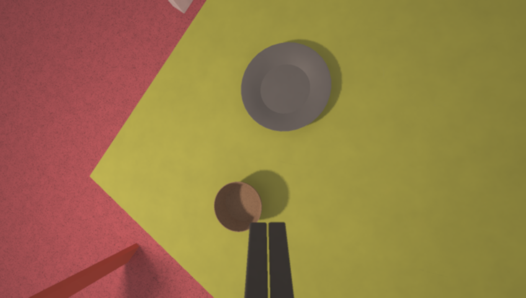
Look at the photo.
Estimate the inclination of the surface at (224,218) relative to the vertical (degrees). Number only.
14
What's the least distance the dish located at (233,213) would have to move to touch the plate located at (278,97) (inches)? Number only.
4.9
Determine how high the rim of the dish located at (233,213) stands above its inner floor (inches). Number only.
1.6
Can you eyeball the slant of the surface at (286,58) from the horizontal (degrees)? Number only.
22
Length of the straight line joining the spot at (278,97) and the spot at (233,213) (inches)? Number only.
10.9
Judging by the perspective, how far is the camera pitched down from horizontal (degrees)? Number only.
79
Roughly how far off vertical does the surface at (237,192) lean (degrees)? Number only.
90
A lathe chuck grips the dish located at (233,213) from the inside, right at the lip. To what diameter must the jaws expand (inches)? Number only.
3.9
